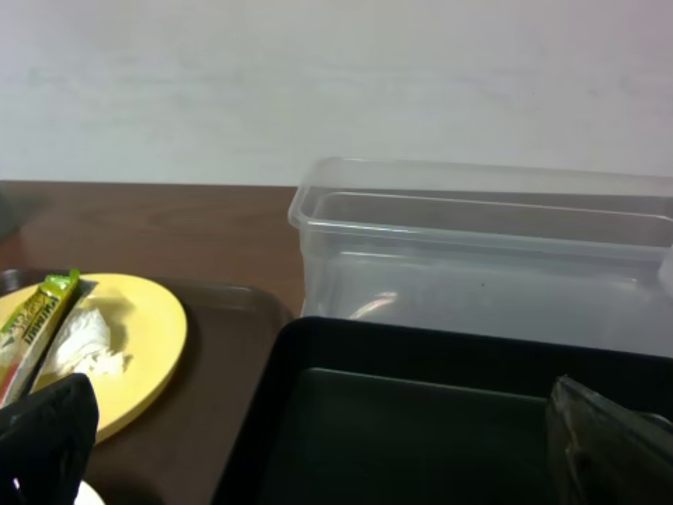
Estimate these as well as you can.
lens-to-white tissue at [82, 337] distance (inches): 12.4
lens-to-pixel [94, 94] distance (inches): 22.3
lens-to-pixel [282, 296] distance (inches): 15.9
